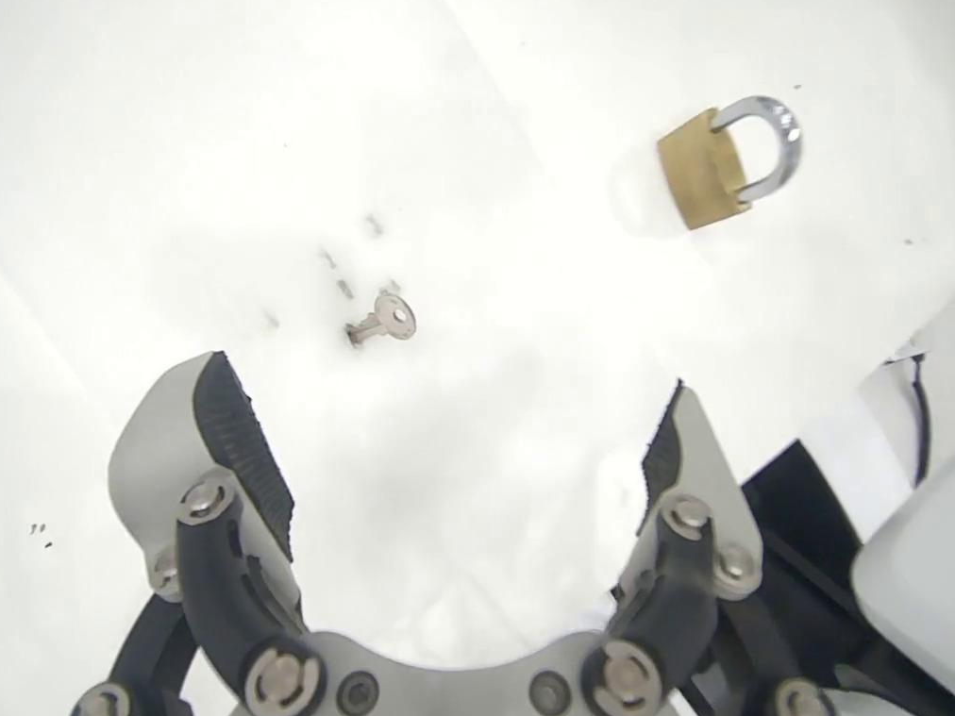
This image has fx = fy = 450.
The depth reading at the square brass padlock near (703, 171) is 189 millimeters.
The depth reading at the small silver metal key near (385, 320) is 190 millimeters.
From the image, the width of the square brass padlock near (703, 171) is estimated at 58 millimeters.
